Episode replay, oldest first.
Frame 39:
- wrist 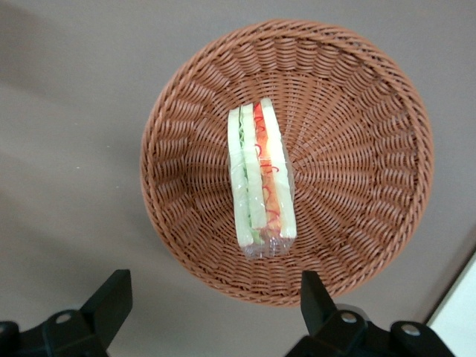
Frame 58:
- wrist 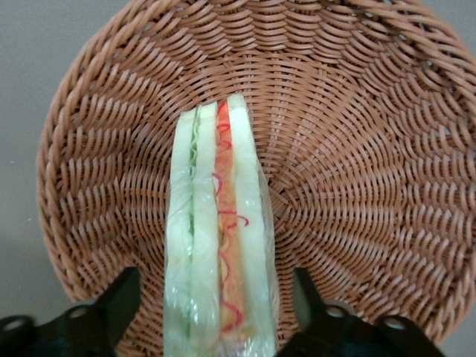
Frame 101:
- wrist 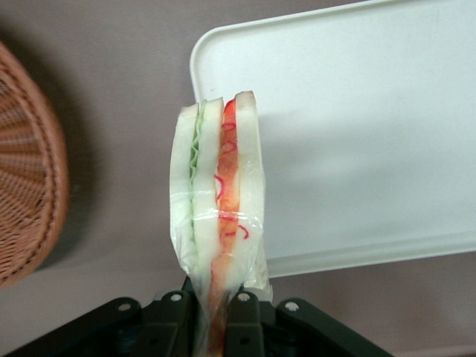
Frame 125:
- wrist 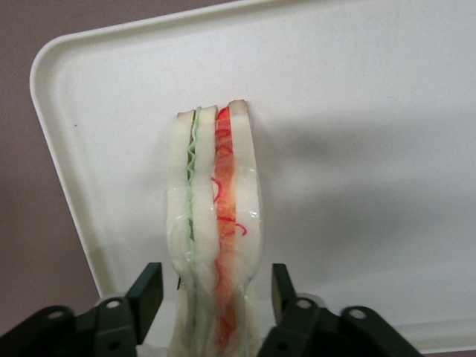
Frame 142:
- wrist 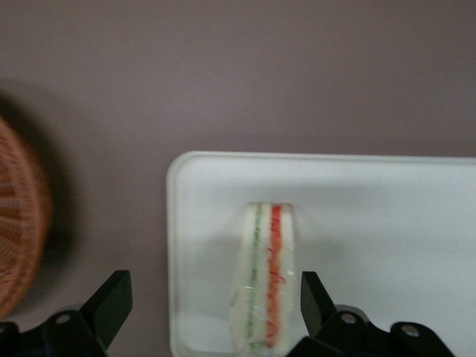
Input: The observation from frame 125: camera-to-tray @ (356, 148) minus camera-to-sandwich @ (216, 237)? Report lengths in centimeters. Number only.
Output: 5.0
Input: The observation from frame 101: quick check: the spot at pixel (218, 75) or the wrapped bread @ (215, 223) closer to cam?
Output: wrapped bread @ (215, 223)
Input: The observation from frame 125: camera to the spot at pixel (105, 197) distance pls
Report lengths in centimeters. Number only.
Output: 21.2
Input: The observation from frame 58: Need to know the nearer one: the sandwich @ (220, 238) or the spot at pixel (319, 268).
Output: sandwich @ (220, 238)
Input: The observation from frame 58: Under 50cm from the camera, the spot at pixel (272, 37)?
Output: Yes
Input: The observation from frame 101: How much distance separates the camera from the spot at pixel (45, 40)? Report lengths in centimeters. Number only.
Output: 27.1
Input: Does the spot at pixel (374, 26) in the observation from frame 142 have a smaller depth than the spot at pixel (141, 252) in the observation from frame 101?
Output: Yes
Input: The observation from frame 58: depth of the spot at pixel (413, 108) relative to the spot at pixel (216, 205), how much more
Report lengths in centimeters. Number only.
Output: 3.8
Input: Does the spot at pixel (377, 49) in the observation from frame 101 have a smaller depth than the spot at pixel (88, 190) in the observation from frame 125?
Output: No
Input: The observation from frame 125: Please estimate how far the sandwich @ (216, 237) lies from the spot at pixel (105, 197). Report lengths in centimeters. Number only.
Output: 11.2
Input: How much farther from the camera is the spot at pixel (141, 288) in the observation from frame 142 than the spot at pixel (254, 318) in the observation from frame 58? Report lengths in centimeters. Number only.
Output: 22.7
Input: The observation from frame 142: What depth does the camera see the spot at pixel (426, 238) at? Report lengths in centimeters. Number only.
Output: 31.9
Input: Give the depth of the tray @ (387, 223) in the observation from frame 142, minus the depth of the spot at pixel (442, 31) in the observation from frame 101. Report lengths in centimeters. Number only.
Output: 5.4
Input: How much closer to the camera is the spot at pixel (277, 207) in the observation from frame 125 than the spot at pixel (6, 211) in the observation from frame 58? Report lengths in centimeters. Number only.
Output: 4.1
